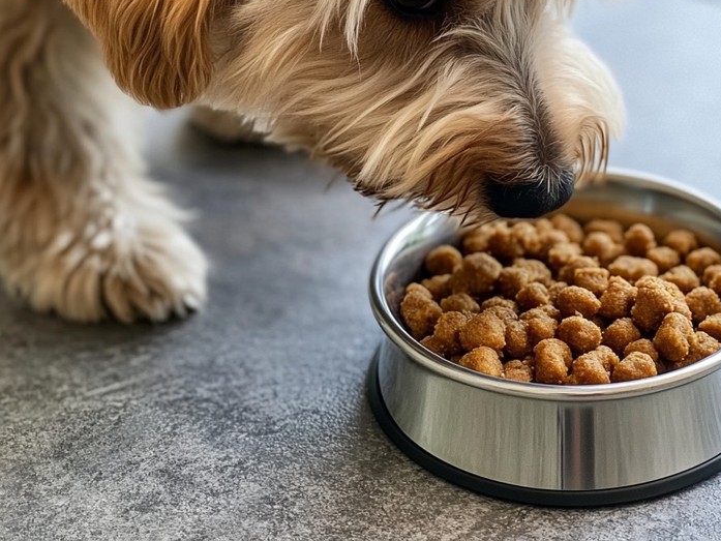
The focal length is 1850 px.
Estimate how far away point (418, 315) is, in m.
0.688
